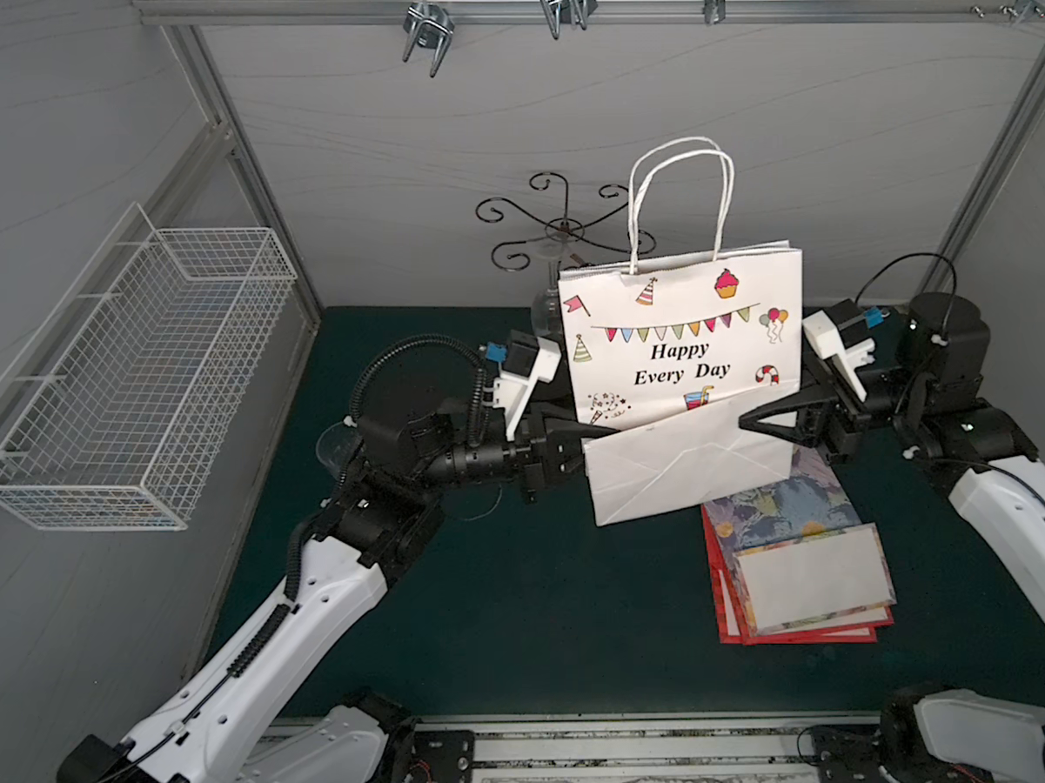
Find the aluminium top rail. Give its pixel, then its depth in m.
(582, 9), 0.743 m
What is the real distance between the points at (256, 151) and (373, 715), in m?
0.836
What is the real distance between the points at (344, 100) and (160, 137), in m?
0.246
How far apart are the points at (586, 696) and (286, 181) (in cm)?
90.3
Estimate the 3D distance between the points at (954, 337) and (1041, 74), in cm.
63.4
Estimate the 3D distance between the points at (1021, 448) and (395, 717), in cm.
64.7
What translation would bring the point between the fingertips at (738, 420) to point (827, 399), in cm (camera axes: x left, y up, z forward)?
-7.8, 2.1, -1.7
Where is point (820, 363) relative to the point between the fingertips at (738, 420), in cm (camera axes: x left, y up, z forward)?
-8.0, 5.5, 0.7
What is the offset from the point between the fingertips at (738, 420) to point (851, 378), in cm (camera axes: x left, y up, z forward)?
-9.2, 4.1, -3.8
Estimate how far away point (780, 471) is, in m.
0.663
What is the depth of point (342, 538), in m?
0.515
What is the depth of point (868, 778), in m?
0.739
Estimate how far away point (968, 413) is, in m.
0.566
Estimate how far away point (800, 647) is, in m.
0.826
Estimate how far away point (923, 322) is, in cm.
55.4
